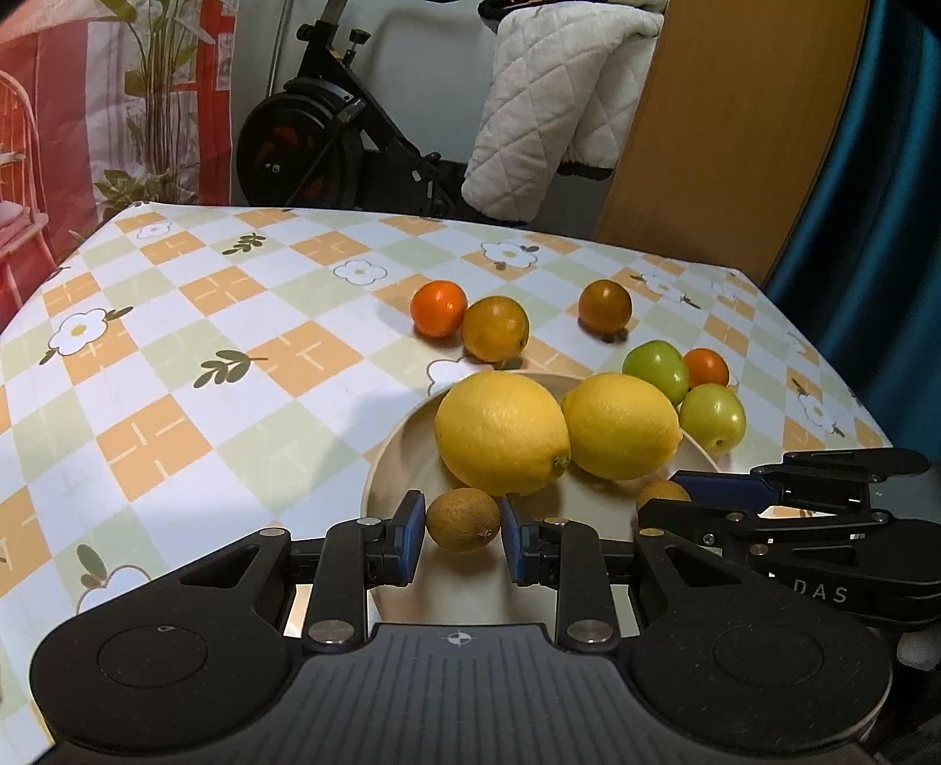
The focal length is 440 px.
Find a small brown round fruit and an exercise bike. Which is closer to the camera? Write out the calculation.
Small brown round fruit: pixel (462, 518), depth ≈ 14.2 cm
Exercise bike: pixel (330, 147), depth ≈ 100.6 cm
Depths: 14.2 < 100.6
Closer: small brown round fruit
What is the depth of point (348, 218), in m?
0.423
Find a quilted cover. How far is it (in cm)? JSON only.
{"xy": [553, 99], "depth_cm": 64.1}
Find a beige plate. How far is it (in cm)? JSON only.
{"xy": [406, 459], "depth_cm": 20.1}
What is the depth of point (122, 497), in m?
0.167
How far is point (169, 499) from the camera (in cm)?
17.5
